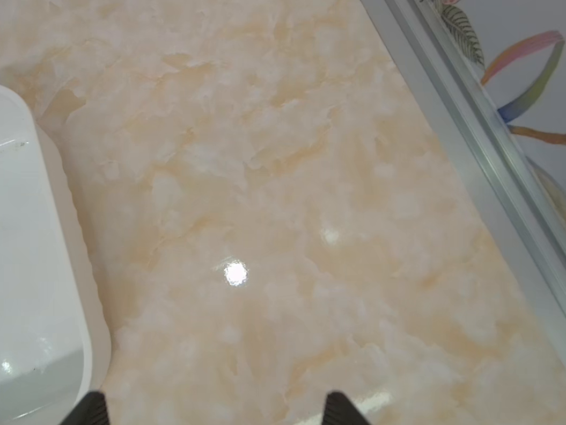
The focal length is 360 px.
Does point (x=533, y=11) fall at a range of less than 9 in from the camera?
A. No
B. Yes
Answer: A.
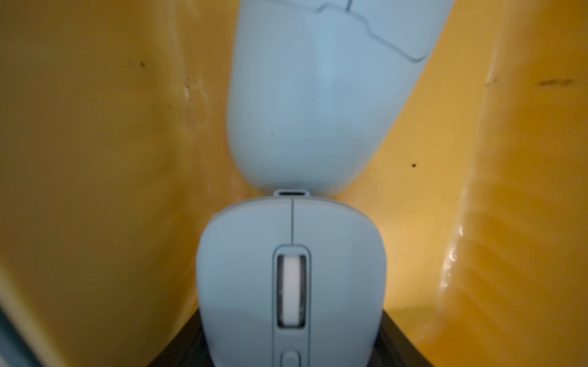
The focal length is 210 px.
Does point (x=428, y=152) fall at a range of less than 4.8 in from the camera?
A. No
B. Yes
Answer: B.
